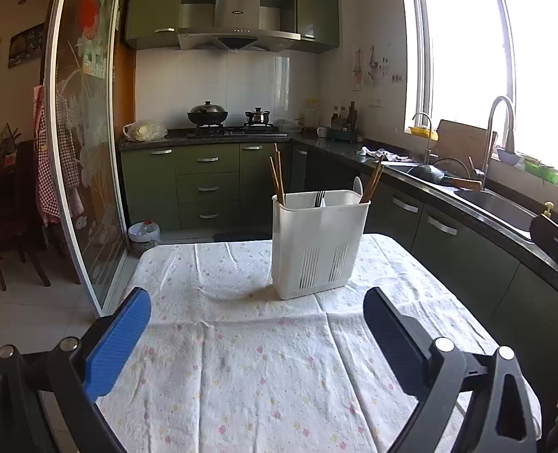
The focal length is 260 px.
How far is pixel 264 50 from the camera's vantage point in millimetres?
2015

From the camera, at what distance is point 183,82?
1.931m

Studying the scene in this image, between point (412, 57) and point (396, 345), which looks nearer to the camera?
point (396, 345)

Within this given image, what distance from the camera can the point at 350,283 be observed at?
1.495 ft

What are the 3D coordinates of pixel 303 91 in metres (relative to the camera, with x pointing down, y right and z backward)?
(-1.331, 0.261, -2.307)

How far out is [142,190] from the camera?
5.659 feet

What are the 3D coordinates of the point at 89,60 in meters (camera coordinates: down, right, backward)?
(-0.909, -1.011, -0.897)

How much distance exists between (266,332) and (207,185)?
1.678 meters

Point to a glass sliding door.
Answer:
(87, 154)

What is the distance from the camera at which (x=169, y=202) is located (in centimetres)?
183.8

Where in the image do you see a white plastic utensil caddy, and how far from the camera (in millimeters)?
[320,244], 377 millimeters

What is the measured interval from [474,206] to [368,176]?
513mm

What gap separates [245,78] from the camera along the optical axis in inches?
82.08

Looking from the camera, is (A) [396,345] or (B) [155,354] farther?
(B) [155,354]

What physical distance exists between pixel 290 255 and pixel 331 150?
1166mm

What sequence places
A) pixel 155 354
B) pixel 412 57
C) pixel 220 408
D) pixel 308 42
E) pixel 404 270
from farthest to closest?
pixel 308 42, pixel 412 57, pixel 404 270, pixel 155 354, pixel 220 408

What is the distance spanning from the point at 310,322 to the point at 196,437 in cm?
22.6

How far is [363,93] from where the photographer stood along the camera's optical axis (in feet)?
5.867

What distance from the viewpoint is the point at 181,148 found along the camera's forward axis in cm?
167.8
